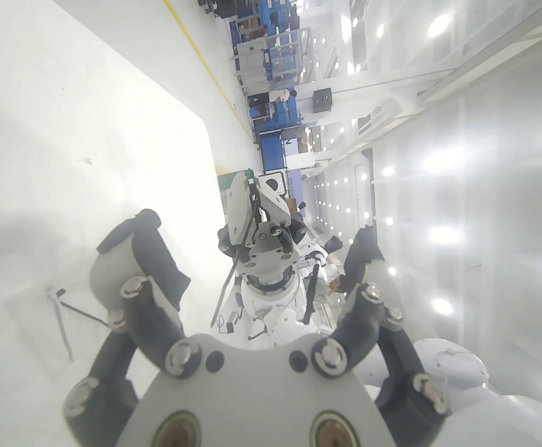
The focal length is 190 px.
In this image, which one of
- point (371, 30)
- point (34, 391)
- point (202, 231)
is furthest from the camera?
point (371, 30)

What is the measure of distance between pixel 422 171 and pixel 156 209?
5.585 m

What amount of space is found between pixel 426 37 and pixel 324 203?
440.0 centimetres

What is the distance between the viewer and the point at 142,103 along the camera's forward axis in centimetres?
35.1

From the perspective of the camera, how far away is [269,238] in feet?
0.594

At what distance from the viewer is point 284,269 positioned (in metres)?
0.219

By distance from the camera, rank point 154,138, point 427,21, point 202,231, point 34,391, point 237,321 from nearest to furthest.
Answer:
1. point 34,391
2. point 154,138
3. point 202,231
4. point 237,321
5. point 427,21

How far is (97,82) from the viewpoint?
0.861 ft

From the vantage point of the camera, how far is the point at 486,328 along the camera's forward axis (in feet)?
11.727

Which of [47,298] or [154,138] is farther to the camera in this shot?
[154,138]

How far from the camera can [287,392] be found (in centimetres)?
5.2

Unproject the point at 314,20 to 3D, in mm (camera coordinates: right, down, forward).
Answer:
(1090, -5163, 4967)

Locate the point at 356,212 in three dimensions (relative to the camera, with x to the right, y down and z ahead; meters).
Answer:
(2.687, -0.361, 6.313)

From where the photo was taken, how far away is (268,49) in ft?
14.909

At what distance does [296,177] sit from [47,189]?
6467 mm

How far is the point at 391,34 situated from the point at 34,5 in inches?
260.12

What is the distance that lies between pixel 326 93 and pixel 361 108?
0.975m

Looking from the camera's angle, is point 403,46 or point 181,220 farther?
point 403,46

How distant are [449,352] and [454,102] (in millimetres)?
5409

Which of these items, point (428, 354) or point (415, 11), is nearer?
point (428, 354)

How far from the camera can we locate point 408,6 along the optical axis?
13.706 feet

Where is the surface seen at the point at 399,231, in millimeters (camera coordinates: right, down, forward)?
(3194, 195, 4998)

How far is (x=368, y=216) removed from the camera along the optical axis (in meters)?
5.885
